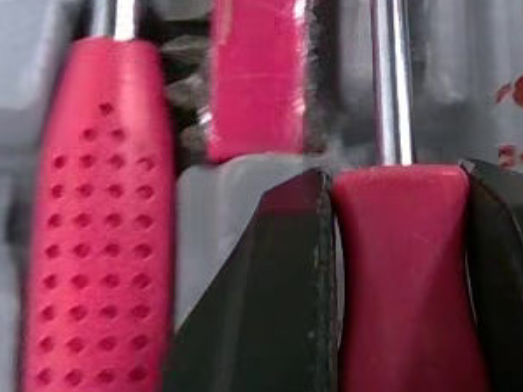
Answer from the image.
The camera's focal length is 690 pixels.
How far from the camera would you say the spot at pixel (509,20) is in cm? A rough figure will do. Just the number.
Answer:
12
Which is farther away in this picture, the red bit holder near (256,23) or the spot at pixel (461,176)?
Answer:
red bit holder near (256,23)
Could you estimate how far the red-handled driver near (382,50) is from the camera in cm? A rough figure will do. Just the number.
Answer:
11
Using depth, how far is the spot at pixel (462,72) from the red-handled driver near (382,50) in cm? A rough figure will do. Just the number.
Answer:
2
